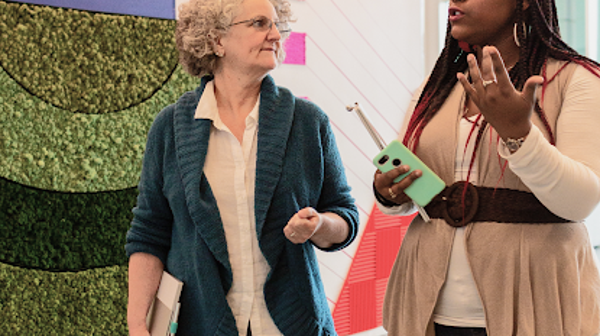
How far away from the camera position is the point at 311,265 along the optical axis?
1.79m

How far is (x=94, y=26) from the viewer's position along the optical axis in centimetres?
290

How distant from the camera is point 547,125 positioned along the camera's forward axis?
4.58ft

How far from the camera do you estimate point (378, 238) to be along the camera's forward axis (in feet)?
14.9

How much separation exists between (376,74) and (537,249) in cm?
321

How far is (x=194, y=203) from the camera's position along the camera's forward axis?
1680 millimetres

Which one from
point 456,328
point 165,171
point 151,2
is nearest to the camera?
point 456,328

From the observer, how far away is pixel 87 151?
2.91 m

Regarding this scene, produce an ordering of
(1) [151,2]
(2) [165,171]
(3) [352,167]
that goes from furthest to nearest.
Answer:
1. (3) [352,167]
2. (1) [151,2]
3. (2) [165,171]

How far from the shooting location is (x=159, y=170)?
177cm

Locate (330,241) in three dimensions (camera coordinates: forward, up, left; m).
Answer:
(1.75, -0.17, -0.07)

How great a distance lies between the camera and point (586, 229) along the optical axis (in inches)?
58.5

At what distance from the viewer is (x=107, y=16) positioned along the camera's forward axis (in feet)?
9.67

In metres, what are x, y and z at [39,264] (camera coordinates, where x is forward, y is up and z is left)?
(2.75, -0.35, 0.95)

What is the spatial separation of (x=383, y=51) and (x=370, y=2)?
31cm

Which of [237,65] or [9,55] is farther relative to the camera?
[9,55]

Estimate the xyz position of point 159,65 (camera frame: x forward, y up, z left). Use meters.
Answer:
(3.13, 0.42, 0.58)

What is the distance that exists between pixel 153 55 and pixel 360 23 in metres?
1.65

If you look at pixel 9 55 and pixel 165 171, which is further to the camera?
pixel 9 55

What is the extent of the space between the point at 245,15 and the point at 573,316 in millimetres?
1001

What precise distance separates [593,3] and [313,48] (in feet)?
28.2

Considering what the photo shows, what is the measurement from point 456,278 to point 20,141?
1818 millimetres

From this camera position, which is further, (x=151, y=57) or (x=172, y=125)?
(x=151, y=57)
